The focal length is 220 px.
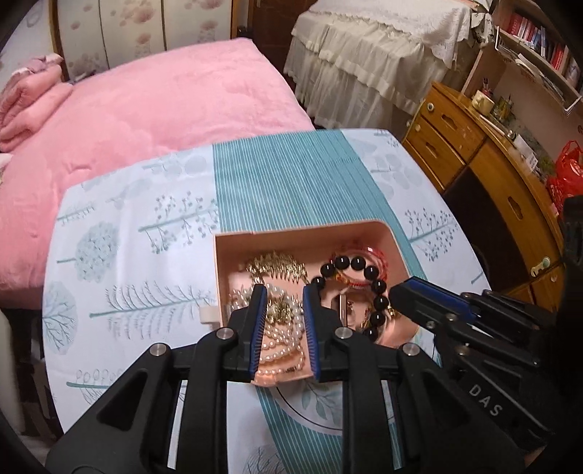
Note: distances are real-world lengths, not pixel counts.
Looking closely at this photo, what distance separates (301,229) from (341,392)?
179 mm

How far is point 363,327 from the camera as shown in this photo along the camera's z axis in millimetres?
206

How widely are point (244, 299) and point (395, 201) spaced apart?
0.275m

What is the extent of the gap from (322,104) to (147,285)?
5.583ft

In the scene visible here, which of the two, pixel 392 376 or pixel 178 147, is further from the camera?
pixel 178 147

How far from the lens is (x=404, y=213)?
323mm

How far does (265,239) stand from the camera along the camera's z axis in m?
0.230

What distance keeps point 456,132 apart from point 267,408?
1.092 m

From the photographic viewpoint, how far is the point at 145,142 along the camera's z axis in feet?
1.798

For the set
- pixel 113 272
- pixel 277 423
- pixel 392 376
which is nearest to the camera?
pixel 392 376

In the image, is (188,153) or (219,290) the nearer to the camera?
(219,290)

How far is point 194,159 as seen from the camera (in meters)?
0.333

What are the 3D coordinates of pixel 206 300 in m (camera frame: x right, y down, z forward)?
(-0.086, 0.074, 0.223)

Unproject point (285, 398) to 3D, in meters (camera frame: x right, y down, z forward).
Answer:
(0.000, 0.165, 0.177)

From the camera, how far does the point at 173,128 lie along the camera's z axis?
1.922 ft

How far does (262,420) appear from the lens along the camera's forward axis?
0.162m

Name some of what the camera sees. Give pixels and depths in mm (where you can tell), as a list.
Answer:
- black bead bracelet (367, 271)
- pearl strand (284, 339)
- gold necklace (276, 268)
- pink jewelry box (386, 237): 247 mm
- teal striped band (291, 182)
- red string (375, 255)

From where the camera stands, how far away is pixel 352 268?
0.228 meters
